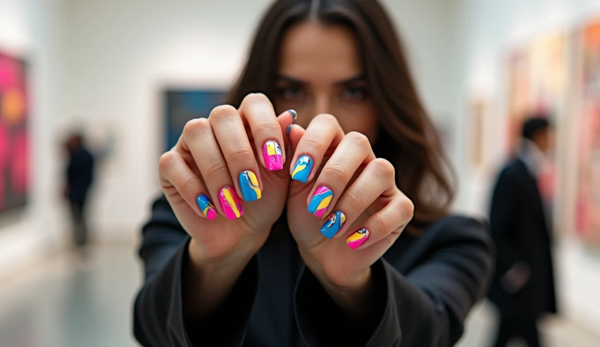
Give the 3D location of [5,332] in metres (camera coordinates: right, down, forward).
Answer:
(-2.89, 1.56, 5.50)

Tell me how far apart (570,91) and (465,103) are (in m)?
5.37

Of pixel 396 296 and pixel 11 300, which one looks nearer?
pixel 396 296

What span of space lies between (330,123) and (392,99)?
2.16 feet

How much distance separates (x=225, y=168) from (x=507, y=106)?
876 centimetres

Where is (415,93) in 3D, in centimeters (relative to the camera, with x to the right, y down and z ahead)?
(35, -24, 169)

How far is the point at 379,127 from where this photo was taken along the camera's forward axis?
1.60 m

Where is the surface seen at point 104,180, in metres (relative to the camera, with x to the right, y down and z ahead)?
(-4.22, 0.15, 12.09)

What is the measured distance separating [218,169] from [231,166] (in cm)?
3

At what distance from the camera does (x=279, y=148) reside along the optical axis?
2.95ft

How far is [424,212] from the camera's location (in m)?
1.60

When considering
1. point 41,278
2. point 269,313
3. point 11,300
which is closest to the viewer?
point 269,313

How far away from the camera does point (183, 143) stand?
932 millimetres

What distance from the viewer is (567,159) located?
658cm

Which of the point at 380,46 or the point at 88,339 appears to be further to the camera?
the point at 88,339

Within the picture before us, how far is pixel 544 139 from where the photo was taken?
16.4 ft

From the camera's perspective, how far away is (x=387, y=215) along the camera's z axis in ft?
2.97

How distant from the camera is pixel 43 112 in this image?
10.3 m

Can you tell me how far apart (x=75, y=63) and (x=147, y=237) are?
11.4 meters

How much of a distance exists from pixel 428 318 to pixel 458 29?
12113 millimetres

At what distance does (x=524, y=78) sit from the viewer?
26.4ft

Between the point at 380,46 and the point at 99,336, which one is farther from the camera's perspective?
the point at 99,336

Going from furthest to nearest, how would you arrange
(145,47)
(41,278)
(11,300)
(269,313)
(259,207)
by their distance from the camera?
(145,47), (41,278), (11,300), (269,313), (259,207)
